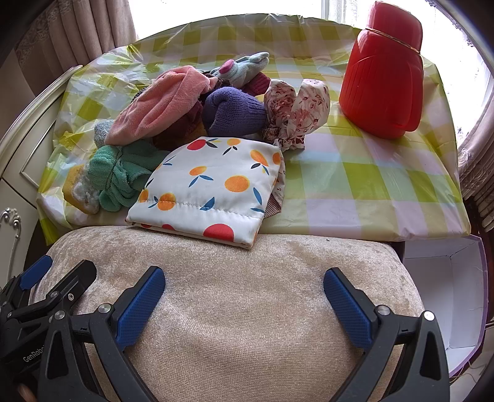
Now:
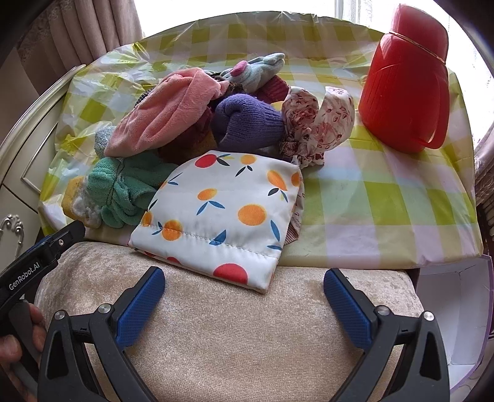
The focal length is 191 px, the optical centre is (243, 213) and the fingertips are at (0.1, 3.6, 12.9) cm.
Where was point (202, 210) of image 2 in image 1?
[194, 183]
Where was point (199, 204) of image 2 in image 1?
[191, 178]
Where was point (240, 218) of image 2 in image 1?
[226, 187]
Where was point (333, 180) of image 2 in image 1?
[313, 162]
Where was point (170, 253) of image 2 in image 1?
[165, 221]
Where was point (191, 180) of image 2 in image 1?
[184, 160]
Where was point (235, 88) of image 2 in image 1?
[223, 83]
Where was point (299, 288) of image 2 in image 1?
[281, 247]
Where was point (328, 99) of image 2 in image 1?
[304, 88]
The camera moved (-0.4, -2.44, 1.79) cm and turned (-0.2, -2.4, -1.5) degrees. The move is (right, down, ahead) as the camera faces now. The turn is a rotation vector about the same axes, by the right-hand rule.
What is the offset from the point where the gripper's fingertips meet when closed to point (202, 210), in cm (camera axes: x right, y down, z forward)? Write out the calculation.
In image 1: (194, 183)
Lens distortion: small
Without the rotation = (194, 183) rotated by (0.2, 2.4, 1.5) degrees = (203, 181)
Disparity in y = 181 - 210 = -29 px
Pixels from centre = 181 - 213 = -32 px
Depth = (focal length * move down - pixels from centre * move ahead) / disparity = (191 * (-2.44) - (-32) * 1.79) / (-29) = (-466.04 - (-57.28)) / (-29) = -408.76 / (-29) = 14.1 cm
Right of the camera = (x - centre x) * depth / focal length = (202 - 243) * 14.1 / 191 = -3.0 cm
Down from the camera = (y - centre y) * depth / focal length = (210 - 213) * 14.1 / 191 = -0.2 cm
Offset = (right, down, depth) - fingertips = (-3.0, -0.2, 14.1) - (0.1, 3.6, 12.9) = (-3.1, -3.8, 1.2) cm
Between the fingers? no
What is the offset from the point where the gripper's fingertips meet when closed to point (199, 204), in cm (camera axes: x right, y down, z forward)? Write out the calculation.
In image 1: (191, 178)
Lens distortion: small
Without the rotation = (191, 178) rotated by (0.2, 2.4, 1.5) degrees = (200, 176)
Disparity in y = 176 - 204 = -28 px
Pixels from centre = 176 - 213 = -37 px
Depth = (focal length * move down - pixels from centre * move ahead) / disparity = (191 * (-2.44) - (-37) * 1.79) / (-28) = (-466.04 - (-66.23)) / (-28) = -399.81 / (-28) = 14.3 cm
Right of the camera = (x - centre x) * depth / focal length = (199 - 243) * 14.3 / 191 = -3.3 cm
Down from the camera = (y - centre y) * depth / focal length = (204 - 213) * 14.3 / 191 = -0.7 cm
Offset = (right, down, depth) - fingertips = (-3.3, -0.7, 14.3) - (0.1, 3.6, 12.9) = (-3.4, -4.3, 1.4) cm
Between the fingers? no
